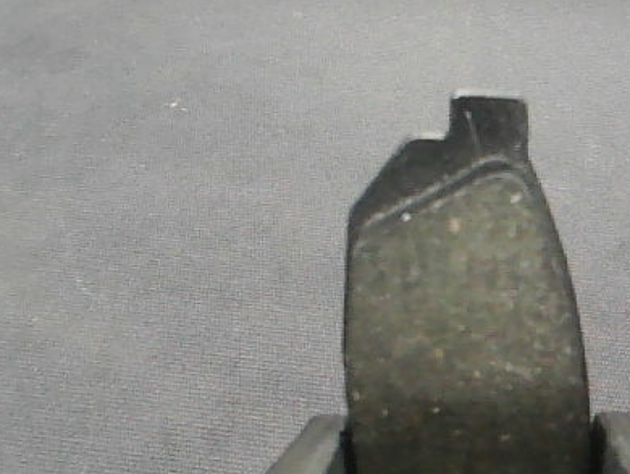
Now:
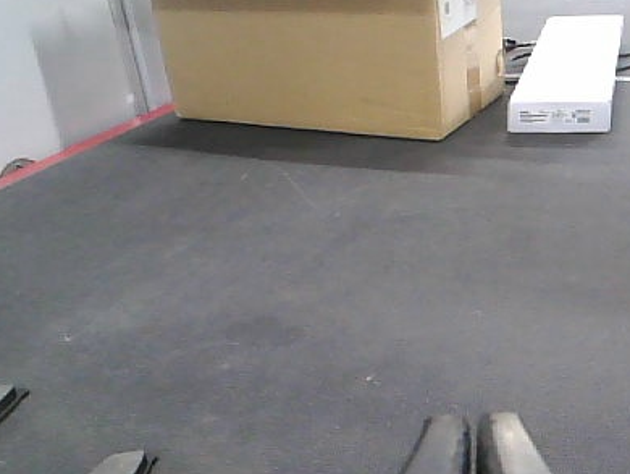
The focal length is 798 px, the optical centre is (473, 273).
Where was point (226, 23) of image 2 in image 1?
out of view
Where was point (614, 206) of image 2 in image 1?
out of view
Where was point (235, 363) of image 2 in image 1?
[5, 97]
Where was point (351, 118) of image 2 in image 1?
out of view
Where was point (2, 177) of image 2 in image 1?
out of view
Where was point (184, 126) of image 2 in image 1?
out of view
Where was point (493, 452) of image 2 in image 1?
on the gripper
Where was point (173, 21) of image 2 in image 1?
out of view
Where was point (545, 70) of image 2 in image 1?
out of view
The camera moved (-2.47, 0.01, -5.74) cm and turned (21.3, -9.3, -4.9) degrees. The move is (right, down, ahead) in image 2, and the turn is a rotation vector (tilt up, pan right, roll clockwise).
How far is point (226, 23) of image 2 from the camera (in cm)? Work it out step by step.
Same point in image 1: out of view, so can't triangulate
Depth ≈ 112.9 cm
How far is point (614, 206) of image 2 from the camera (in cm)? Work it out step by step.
Same point in image 1: out of view, so can't triangulate
Depth ≈ 87.5 cm
